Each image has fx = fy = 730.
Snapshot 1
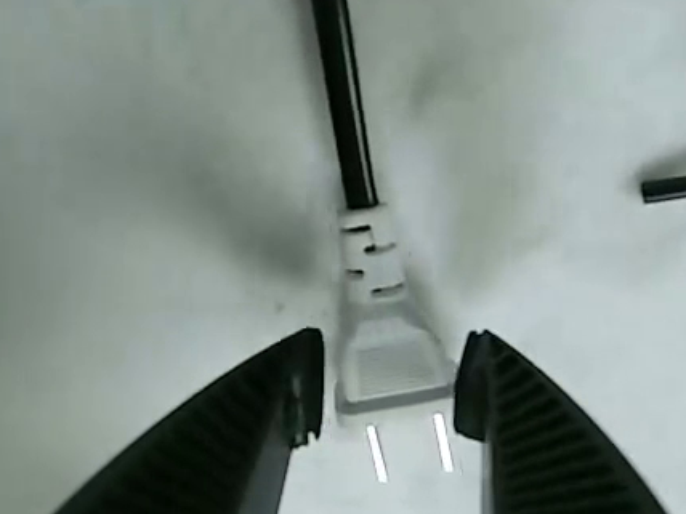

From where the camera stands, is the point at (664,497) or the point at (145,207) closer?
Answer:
That would be the point at (145,207).
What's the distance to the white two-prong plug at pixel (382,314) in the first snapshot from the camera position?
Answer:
Somewhere near 13.1 centimetres.
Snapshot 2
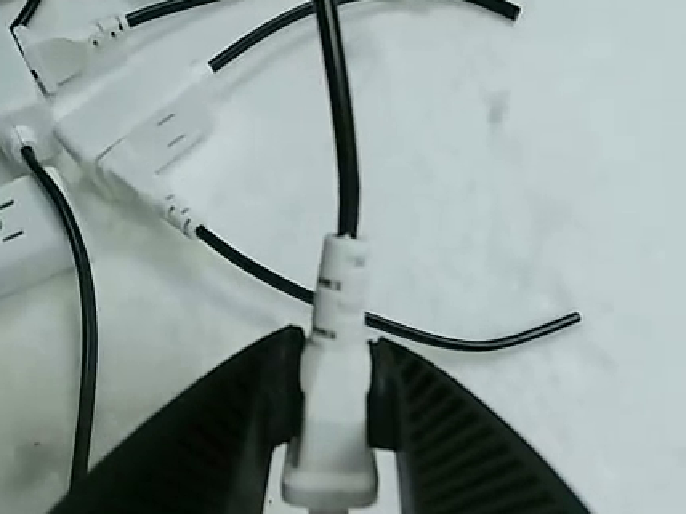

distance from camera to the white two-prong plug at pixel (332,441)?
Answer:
12.3 centimetres from the camera.
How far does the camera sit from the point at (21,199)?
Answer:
23.8 centimetres from the camera.
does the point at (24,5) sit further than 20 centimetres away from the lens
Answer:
Yep.
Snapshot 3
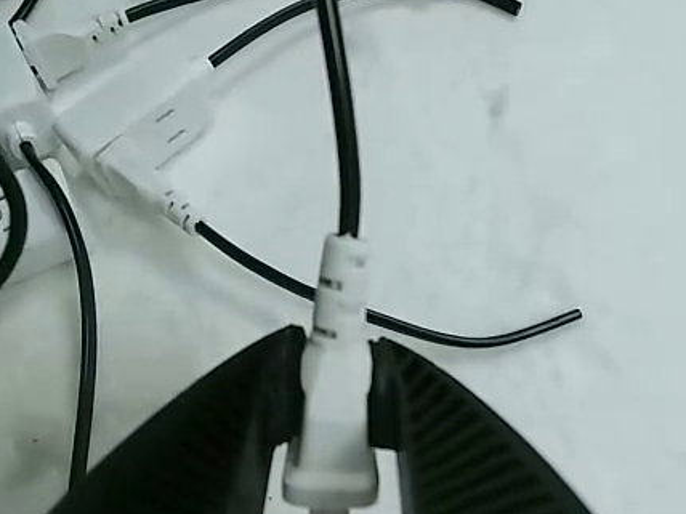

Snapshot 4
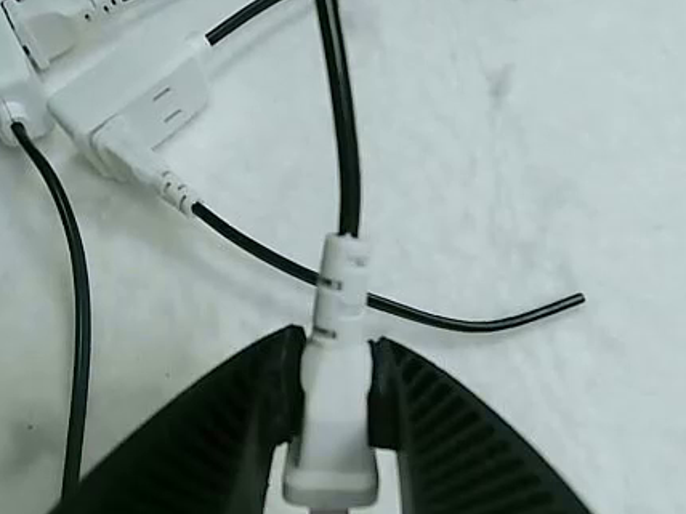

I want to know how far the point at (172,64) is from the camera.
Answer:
23.7 centimetres.
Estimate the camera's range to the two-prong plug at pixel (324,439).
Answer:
About 12.4 centimetres.
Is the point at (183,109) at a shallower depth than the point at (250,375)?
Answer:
Nope.
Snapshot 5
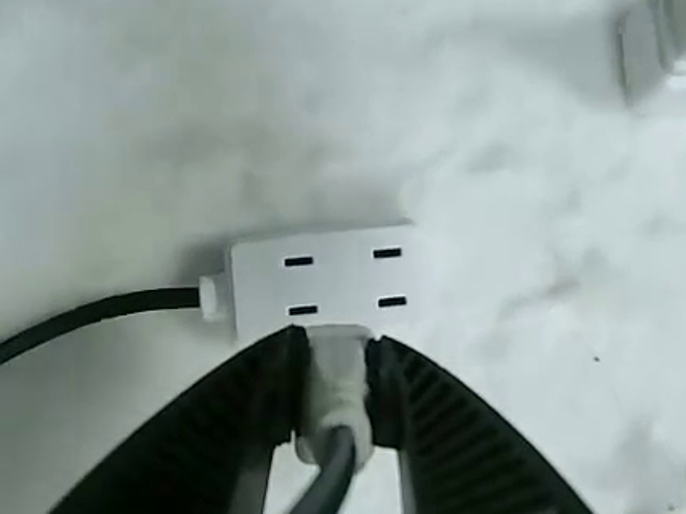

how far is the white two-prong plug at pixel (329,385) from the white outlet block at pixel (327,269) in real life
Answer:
Straight line: 6.3 centimetres.
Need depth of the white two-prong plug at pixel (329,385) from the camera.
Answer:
I'd say 12.9 centimetres.
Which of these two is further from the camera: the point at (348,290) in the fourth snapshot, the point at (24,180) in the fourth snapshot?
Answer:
Looks like the point at (24,180) in the fourth snapshot.
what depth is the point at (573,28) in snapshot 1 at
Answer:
Close to 11.4 centimetres.
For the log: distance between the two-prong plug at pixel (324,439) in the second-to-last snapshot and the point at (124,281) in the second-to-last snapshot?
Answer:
About 13.4 centimetres.
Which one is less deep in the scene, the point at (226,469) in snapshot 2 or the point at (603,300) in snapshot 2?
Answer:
The point at (226,469) in snapshot 2 is nearer.
